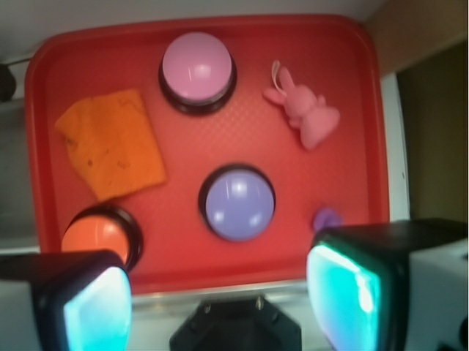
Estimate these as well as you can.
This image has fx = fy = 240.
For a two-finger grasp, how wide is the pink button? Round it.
Edge to edge, the pink button spans 7 cm.
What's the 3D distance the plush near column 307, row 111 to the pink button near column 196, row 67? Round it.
The segment joining the plush and the pink button has a length of 12 cm.
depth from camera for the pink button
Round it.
The pink button appears at a camera distance of 24 cm.
